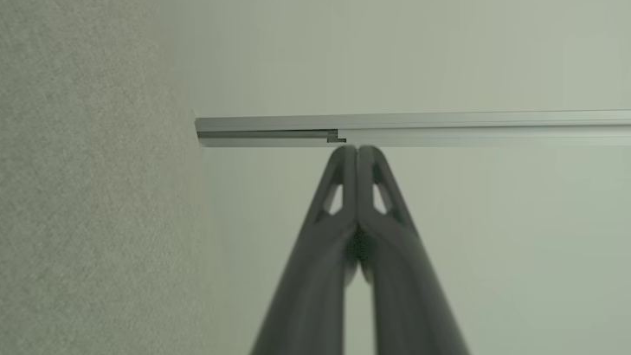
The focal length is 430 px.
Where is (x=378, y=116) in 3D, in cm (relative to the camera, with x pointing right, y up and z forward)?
(11.3, 10.8, 72.6)

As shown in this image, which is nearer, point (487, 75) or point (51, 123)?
point (51, 123)

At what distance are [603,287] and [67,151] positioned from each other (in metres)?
0.958

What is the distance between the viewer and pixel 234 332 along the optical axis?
51.5cm

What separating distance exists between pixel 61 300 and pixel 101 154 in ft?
0.273

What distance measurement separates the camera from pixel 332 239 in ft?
0.255

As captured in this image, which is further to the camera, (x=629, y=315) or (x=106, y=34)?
(x=629, y=315)

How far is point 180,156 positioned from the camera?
38.9 cm

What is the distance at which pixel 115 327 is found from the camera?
28.6cm

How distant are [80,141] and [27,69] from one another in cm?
5.1

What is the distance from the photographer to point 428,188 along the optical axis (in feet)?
2.616

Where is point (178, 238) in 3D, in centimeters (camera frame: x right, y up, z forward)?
(-11.2, -4.9, 37.9)

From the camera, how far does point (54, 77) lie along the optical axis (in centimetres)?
23.0

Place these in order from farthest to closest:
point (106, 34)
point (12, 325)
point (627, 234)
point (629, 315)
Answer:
1. point (629, 315)
2. point (627, 234)
3. point (106, 34)
4. point (12, 325)

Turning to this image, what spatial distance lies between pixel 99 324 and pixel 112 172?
89 mm

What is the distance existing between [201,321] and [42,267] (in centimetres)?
21.6

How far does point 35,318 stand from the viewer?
22.3cm

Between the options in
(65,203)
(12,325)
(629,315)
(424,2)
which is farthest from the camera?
(629,315)

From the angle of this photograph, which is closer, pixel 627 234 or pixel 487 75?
pixel 487 75

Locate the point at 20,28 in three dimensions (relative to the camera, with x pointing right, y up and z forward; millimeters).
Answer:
(-139, 71, 207)

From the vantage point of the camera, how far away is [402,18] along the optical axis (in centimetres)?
62.6

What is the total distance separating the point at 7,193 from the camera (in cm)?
20.3

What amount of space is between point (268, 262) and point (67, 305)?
2.306ft
